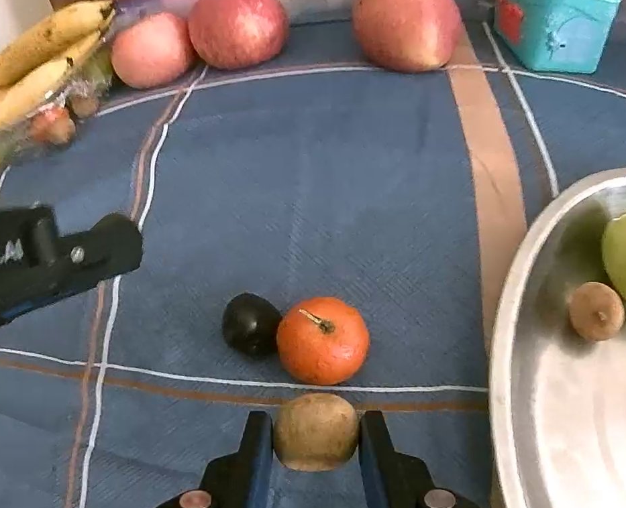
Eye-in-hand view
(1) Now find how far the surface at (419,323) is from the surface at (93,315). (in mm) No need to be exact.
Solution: 170 mm
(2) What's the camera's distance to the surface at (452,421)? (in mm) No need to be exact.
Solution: 146 mm
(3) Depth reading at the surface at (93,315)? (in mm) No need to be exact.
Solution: 203 mm
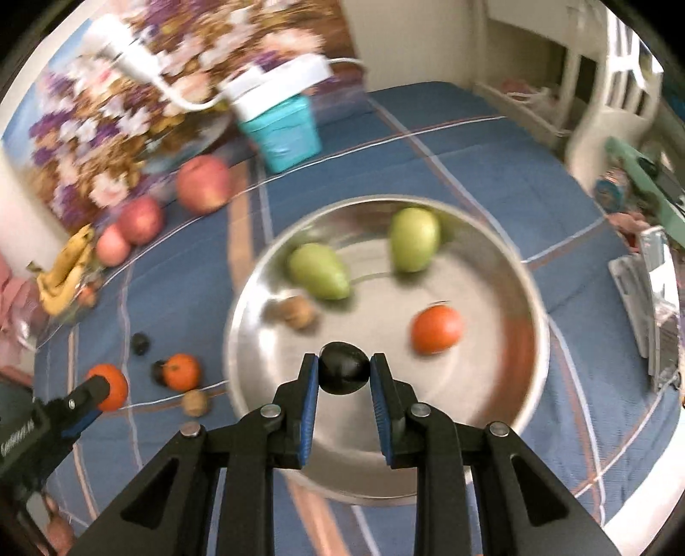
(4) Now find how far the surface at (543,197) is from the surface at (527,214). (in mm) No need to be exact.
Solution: 43 mm
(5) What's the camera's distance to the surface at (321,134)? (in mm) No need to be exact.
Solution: 315 mm
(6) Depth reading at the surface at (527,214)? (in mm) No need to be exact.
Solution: 204 mm
